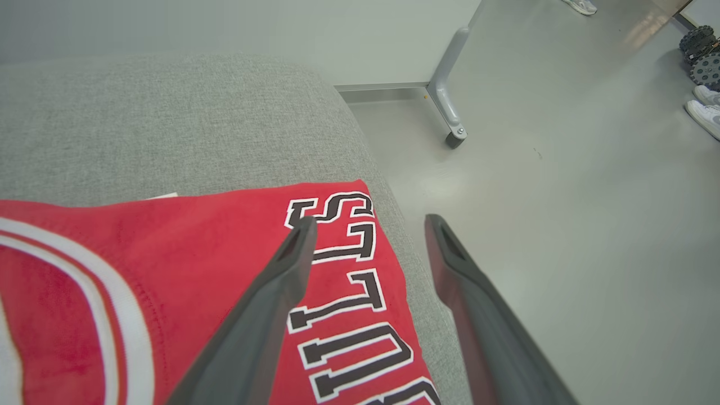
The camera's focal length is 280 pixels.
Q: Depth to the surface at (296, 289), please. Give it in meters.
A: 0.084 m
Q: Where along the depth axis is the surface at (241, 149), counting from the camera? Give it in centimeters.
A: 21.3 cm
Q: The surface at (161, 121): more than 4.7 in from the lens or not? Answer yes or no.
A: yes
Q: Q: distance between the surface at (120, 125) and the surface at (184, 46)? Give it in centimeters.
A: 41.7 cm
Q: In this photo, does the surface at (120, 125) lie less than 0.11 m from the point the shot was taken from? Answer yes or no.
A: no
